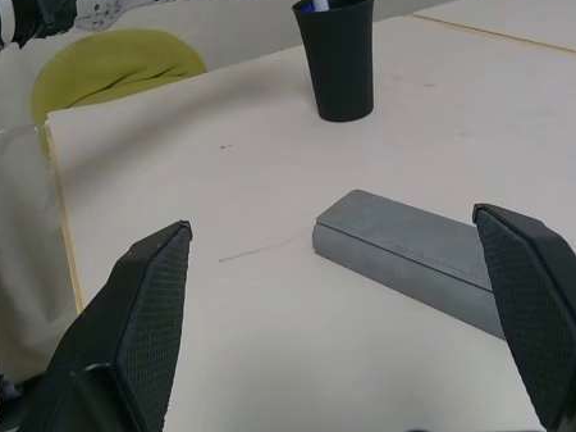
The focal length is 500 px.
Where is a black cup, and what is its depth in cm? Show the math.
Location: (336, 33)
Endpoints: (306, 55), (371, 55)
Apparent size = 371 - 306 = 65 px
Physical size ~ 6.6 cm
Distance = focal length * physical size / apparent size = 500 * 6.6 / 65 = 50.8 cm
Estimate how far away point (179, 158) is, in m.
0.528
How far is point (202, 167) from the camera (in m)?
0.503
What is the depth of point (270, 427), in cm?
25.2
